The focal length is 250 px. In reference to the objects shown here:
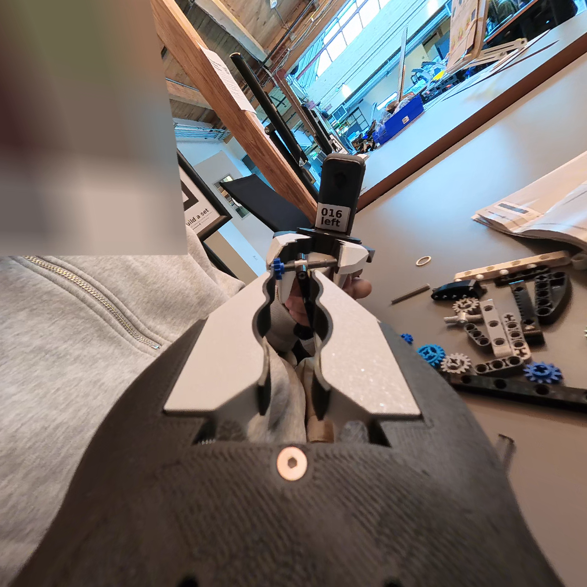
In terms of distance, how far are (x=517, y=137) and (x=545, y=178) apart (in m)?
0.20

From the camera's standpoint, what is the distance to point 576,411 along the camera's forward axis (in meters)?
0.11

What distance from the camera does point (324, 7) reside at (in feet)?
14.02

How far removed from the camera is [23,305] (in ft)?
0.56

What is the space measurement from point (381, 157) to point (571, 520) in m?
1.26

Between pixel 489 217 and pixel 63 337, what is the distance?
1.278 feet

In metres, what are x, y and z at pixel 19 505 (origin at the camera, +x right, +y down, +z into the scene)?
(-0.132, 0.102, 0.119)

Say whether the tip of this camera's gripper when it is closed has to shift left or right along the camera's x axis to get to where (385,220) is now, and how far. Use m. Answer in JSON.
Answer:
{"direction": "right", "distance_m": 0.185}

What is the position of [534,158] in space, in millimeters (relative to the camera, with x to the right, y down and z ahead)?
(296, -165, 302)

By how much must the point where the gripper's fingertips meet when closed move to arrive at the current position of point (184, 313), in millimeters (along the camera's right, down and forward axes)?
(-121, 37, 120)

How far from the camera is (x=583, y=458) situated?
100 mm

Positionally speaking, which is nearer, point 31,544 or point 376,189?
point 31,544

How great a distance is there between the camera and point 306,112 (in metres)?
1.39

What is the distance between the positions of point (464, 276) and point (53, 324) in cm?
32.7

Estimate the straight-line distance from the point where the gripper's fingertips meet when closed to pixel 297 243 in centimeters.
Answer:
6.8

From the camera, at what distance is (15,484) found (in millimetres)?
120

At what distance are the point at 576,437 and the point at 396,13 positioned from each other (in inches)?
268.48

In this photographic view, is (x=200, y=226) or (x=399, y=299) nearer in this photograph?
(x=399, y=299)

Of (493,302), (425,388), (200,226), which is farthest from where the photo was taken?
(200,226)

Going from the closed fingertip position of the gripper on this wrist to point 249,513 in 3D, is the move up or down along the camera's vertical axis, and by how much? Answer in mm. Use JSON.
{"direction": "down", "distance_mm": 53}

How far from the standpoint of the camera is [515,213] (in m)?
0.23

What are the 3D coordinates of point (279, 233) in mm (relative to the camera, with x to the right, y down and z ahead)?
(-13, -57, 234)

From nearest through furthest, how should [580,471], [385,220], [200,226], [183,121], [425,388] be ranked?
[425,388] → [580,471] → [385,220] → [200,226] → [183,121]

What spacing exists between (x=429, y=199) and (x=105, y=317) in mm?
487

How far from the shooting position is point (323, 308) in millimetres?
101

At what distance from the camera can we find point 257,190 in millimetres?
1274

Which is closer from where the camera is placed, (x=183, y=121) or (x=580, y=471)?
(x=580, y=471)
